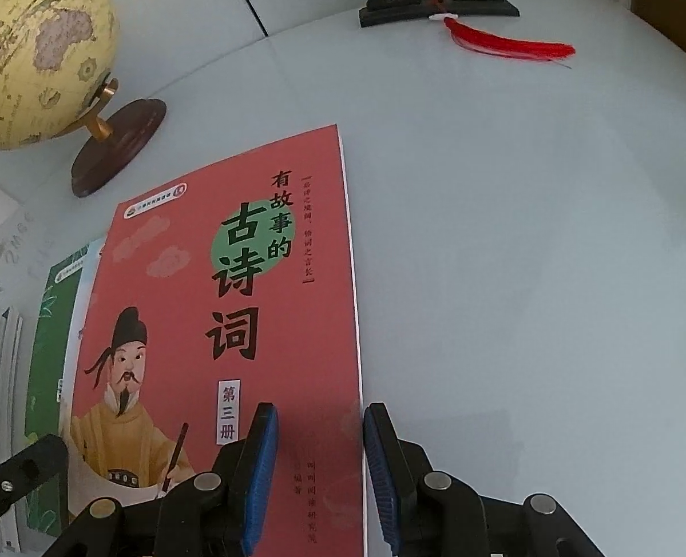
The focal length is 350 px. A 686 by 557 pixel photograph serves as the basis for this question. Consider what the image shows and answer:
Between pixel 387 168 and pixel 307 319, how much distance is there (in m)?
0.092

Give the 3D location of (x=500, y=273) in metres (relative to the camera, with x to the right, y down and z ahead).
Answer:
(0.064, -0.003, 0.135)

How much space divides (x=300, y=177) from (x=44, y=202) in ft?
1.375

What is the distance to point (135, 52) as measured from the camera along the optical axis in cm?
30.2

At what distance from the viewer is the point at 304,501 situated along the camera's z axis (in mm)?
104

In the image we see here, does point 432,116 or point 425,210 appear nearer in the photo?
point 425,210

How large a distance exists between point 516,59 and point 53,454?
37.9cm

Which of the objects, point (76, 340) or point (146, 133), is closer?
point (76, 340)

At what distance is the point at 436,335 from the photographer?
130 mm

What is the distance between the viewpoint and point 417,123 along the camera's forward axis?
18.9 cm

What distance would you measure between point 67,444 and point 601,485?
0.865 feet

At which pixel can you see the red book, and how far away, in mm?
(222, 354), 139 mm

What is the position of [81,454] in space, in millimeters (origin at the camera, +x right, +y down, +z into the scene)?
(-141, 91, 133)

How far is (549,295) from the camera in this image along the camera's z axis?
125mm

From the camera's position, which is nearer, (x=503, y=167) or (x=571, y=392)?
(x=571, y=392)

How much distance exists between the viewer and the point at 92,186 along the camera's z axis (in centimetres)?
27.8

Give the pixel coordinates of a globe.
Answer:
(27, 63)

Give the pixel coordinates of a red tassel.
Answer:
(508, 43)

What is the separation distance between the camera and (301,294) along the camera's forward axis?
0.144 metres

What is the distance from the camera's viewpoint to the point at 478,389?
11.6cm
